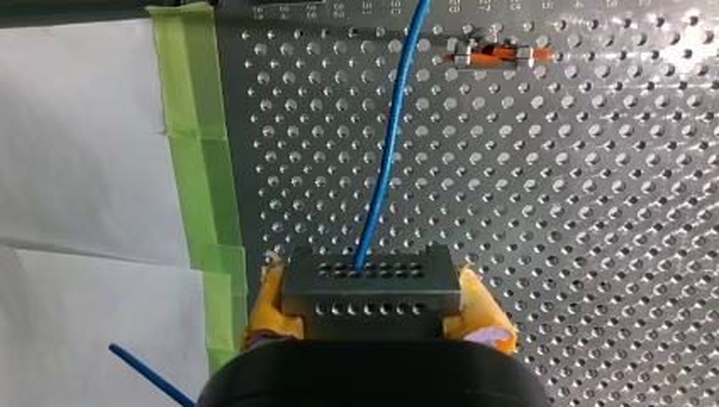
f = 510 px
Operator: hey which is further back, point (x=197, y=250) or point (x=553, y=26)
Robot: Point (x=197, y=250).
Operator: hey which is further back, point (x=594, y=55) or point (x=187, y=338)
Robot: Point (x=187, y=338).
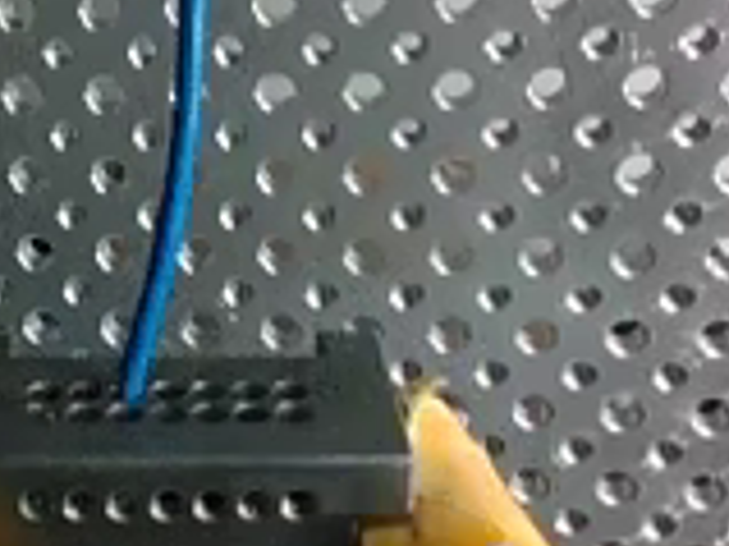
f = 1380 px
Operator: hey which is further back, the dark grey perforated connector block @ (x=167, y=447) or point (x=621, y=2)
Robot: Point (x=621, y=2).
